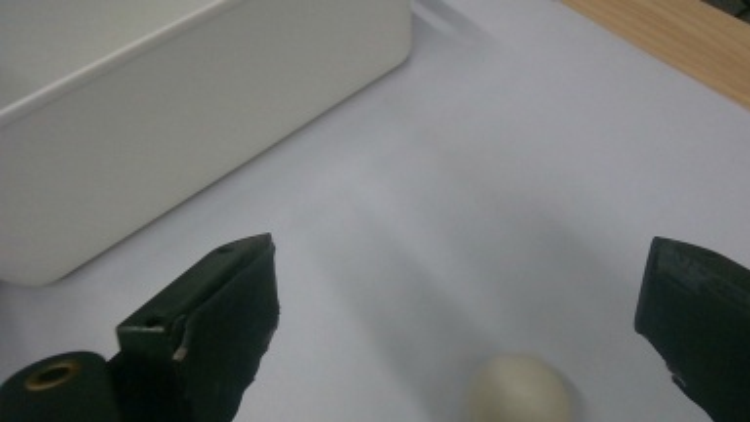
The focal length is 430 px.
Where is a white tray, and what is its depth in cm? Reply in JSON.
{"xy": [157, 88], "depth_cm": 18.5}
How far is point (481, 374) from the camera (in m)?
0.163
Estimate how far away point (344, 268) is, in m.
0.221
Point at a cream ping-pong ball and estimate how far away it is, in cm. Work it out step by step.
Position in the image: (518, 411)
Endpoints: (467, 410), (569, 410)
Apparent size = 569 - 467 = 102 px
True size ~ 3.7 cm
Distance from the camera = focal length * true size / apparent size = 430 * 3.7 / 102 = 15.6 cm
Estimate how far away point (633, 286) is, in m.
0.204
